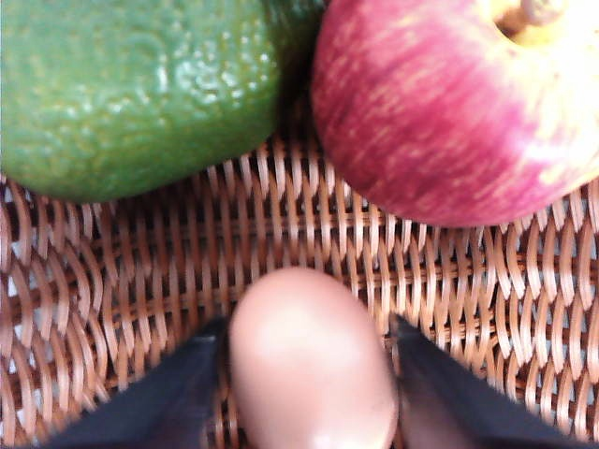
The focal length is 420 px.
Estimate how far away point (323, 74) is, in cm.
8.5
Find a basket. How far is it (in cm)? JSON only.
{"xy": [109, 282], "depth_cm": 13.4}
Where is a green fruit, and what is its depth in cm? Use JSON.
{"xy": [129, 95], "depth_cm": 8.0}
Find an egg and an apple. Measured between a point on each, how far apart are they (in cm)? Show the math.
Egg: at (313, 376), depth ≈ 10.3 cm
Apple: at (456, 107), depth ≈ 6.8 cm
Gap across the image ≈ 6.0 cm
Depth gap = 10.3 - 6.8 = 3.5 cm
Distance = √(gap across the image² + depth gap²) = √(6.0² + 3.5²) = 6.9 cm
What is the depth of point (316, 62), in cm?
8.9
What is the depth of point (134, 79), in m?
0.079
